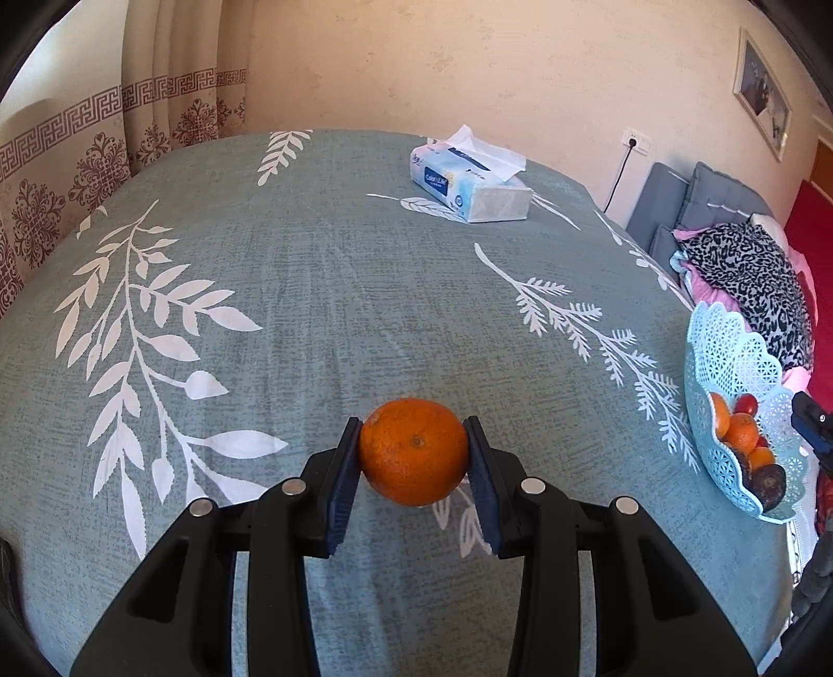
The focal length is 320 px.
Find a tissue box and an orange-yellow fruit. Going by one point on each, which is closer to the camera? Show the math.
Tissue box: at (458, 179), depth ≈ 28.7 cm
Orange-yellow fruit: at (412, 442), depth ≈ 9.9 cm
Compare the depths: 9.9 < 28.7
Closer to the camera: orange-yellow fruit
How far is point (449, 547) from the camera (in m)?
0.12
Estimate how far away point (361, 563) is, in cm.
10.8
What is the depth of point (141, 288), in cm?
17.9
